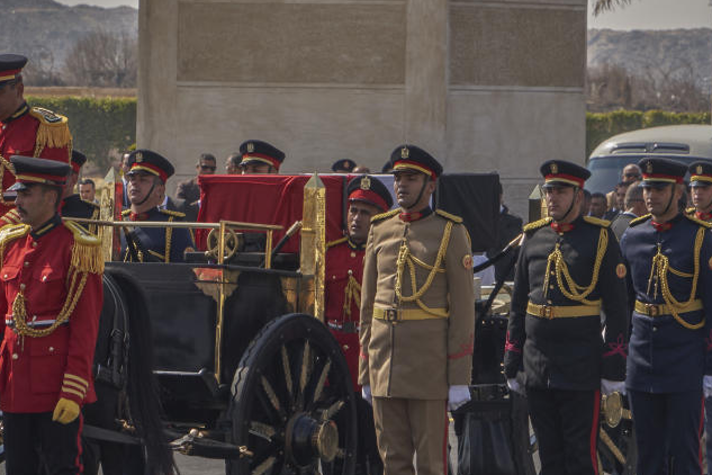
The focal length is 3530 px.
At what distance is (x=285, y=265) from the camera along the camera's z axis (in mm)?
19277

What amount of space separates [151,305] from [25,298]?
2.43 metres

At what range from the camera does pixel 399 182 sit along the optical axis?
17.6 m

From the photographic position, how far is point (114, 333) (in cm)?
1637

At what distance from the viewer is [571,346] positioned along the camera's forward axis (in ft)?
59.1

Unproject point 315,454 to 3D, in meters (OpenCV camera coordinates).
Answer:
(-0.21, 1.12, 18.19)

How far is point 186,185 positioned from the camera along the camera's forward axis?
35.4 m

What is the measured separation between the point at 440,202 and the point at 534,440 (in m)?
3.23

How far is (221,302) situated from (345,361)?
1.31 meters

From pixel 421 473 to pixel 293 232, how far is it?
200 cm

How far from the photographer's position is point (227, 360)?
58.6 ft

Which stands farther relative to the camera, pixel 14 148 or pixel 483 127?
pixel 483 127

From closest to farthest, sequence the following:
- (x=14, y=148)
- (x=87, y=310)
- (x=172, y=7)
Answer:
(x=87, y=310) < (x=14, y=148) < (x=172, y=7)

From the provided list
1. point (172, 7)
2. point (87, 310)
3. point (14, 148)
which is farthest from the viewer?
point (172, 7)

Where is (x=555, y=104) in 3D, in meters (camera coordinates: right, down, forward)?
(2.22, -1.49, 39.41)

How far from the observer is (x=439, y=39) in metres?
38.0

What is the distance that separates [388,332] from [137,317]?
4.71 feet

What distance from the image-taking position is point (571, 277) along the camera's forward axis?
18.2 metres

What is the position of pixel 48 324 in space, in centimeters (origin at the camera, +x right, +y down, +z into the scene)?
(-132, 38, 1516)

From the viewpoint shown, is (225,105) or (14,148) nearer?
(14,148)

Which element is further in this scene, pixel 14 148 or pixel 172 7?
pixel 172 7

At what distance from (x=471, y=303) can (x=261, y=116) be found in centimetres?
2096

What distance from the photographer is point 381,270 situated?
17.8 meters
